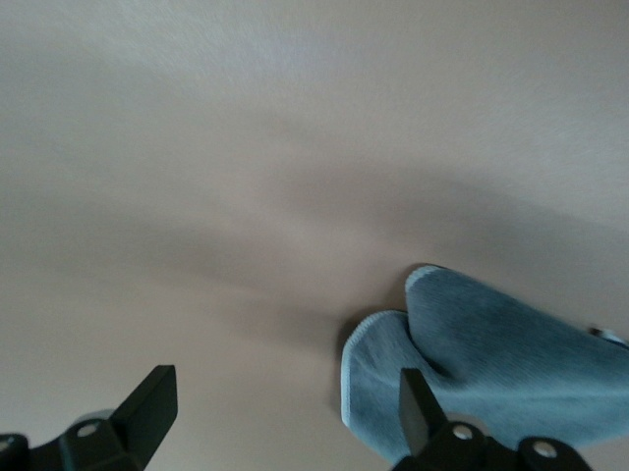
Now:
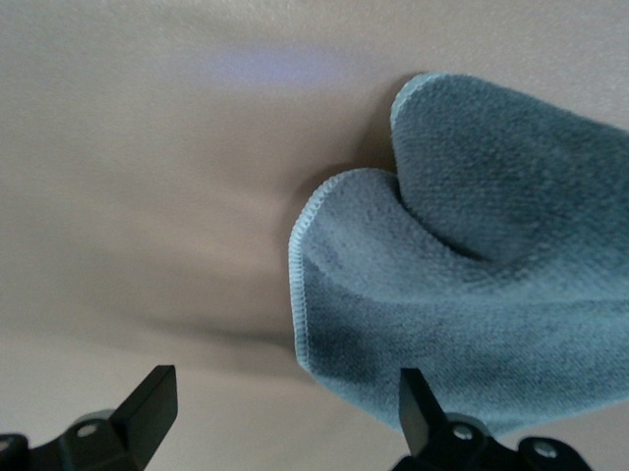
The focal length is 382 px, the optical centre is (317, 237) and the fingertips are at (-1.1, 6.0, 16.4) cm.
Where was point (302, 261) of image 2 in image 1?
[349, 359]
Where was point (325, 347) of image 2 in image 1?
[360, 411]
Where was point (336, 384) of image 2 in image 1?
[365, 435]
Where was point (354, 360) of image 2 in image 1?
[376, 420]
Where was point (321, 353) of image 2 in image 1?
[357, 415]
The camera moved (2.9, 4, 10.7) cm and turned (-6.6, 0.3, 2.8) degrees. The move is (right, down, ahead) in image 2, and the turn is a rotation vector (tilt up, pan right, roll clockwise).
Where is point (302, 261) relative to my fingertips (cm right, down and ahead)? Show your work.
In image 1: (349, 359)
Lens distortion: small
With the camera's turn undone = (349, 359) rotated by (6.6, -0.3, -2.8) degrees = (351, 310)
Parallax in x = 351 - 302 = 49 px
Pixels from centre = 351 - 317 = 34 px
Depth = (focal length · move right - pixels from centre · move ahead) / parallax = (382 · 2.9 - 34 · 10.7) / 49 = (1107.8 - 363.8) / 49 = 744 / 49 = 15.2 cm
Right of the camera = (x - centre x) · depth / focal length = (302 - 317) · 15.2 / 382 = -0.6 cm
Down from the camera = (y - centre y) · depth / focal length = (261 - 237) · 15.2 / 382 = 1.0 cm
Offset = (right, down, depth) - fingertips = (-0.6, 1.0, 15.2) - (-1.1, 6.0, 16.4) = (0.5, -5.0, -1.2) cm
Between the fingers? no
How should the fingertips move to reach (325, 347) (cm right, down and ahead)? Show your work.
In image 1: (360, 411)
Lens distortion: small
With the camera's turn undone = (360, 411) rotated by (6.6, -0.3, -2.8) degrees = (363, 358)
Parallax in x = 363 - 325 = 38 px
Pixels from centre = 363 - 317 = 46 px
Depth = (focal length · move right - pixels from centre · move ahead) / parallax = (382 · 2.9 - 46 · 10.7) / 38 = (1107.8 - 492.2) / 38 = 615.6 / 38 = 16.2 cm
Right of the camera = (x - centre x) · depth / focal length = (325 - 317) · 16.2 / 382 = 0.3 cm
Down from the camera = (y - centre y) · depth / focal length = (347 - 237) · 16.2 / 382 = 4.7 cm
Offset = (right, down, depth) - fingertips = (0.3, 4.7, 16.2) - (-1.1, 6.0, 16.4) = (1.4, -1.3, -0.2) cm
Between the fingers? maybe
